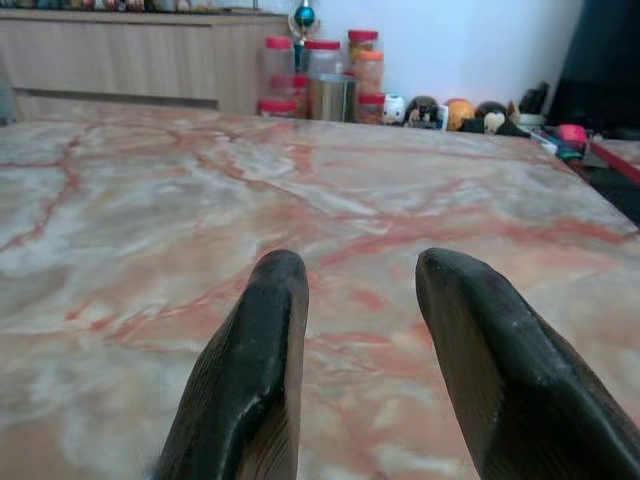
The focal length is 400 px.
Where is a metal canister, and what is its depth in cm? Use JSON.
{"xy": [332, 92], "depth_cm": 108.5}
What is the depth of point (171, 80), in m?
0.903
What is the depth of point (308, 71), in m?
1.265
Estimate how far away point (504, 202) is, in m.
0.452
